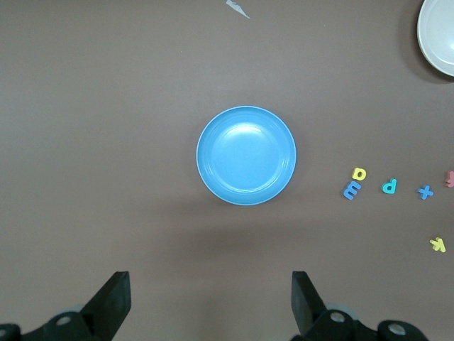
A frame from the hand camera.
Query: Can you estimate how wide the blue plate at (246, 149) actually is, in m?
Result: ~0.197 metres
